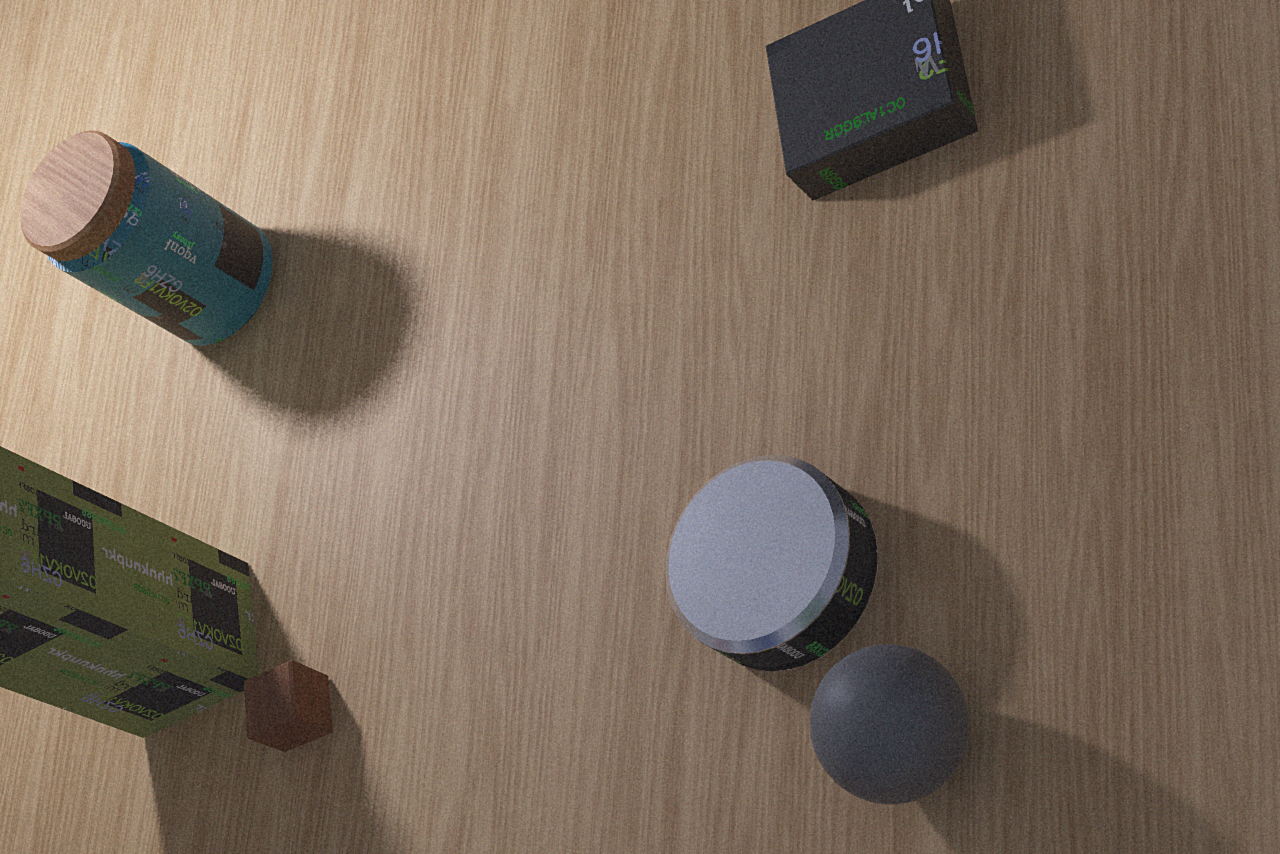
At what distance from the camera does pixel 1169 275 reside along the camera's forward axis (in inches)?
33.41

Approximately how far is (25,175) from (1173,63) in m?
0.715

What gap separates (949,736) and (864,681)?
3.7cm

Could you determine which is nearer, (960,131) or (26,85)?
(960,131)

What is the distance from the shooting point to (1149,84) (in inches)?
34.90

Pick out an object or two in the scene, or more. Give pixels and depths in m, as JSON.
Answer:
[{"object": "ball", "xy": [889, 724], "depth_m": 0.777}, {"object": "can", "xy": [771, 563], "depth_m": 0.856}]

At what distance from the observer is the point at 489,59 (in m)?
1.106

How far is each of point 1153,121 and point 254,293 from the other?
0.480 meters

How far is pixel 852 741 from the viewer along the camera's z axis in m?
0.782

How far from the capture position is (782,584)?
850 mm

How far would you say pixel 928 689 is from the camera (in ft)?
2.573

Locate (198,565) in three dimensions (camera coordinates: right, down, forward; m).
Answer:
(-0.212, 0.067, 1.026)

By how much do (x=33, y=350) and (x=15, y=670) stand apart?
0.974 feet

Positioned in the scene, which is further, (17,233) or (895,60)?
(17,233)

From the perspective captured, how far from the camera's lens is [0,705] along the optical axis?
112.3 centimetres

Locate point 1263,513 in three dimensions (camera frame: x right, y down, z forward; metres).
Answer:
(0.231, 0.032, 0.791)

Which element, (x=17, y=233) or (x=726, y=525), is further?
(x=17, y=233)

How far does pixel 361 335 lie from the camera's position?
1081 mm
